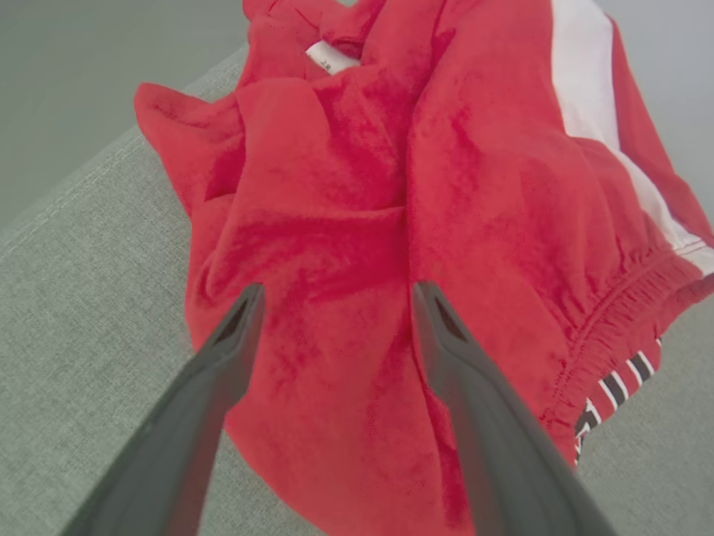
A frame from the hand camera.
Tell me the distance between the camera and pixel (625, 509).
(1) 8.5in (2) 4.3in
-> (1) 8.5in
What distance is pixel (435, 51) from the camera at?
(1) 13.2in (2) 50.9in (3) 6.7in (4) 25.9in
-> (3) 6.7in
Pixel (497, 150) is how far from the camera?
(1) 1.7in (2) 6.3in (3) 3.2in
-> (2) 6.3in
does pixel (224, 281) exceed 10in in distance from the camera
(1) Yes (2) No
-> (2) No
